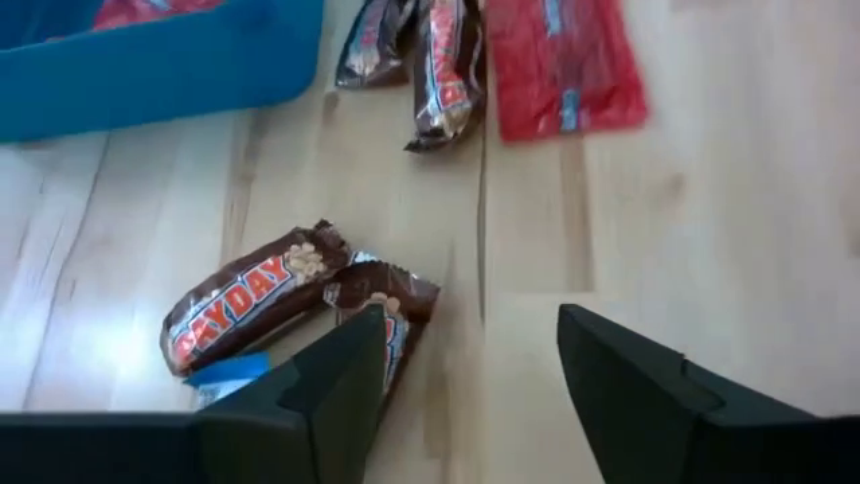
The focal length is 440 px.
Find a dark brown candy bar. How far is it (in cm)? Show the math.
Position in the image: (255, 296)
Edge pixels: (161, 347), (347, 245)
Size in the image = sqrt((347 - 161)^2 + (347 - 245)^2) = 212 px
True size ≈ 8.8 cm
Depth = focal length * true size / size in the image = 440 * 8.8 / 212 = 18.3 cm
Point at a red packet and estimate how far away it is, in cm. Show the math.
Position in the image: (569, 82)
Edge pixels: (496, 71), (632, 54)
Size in the image = sqrt((632 - 496)^2 + (71 - 54)^2) = 137 px
True size ≈ 6.1 cm
Depth = focal length * true size / size in the image = 440 * 6.1 / 137 = 19.6 cm
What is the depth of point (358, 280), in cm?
17.4
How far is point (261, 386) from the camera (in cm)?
6.5
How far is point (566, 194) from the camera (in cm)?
18.5
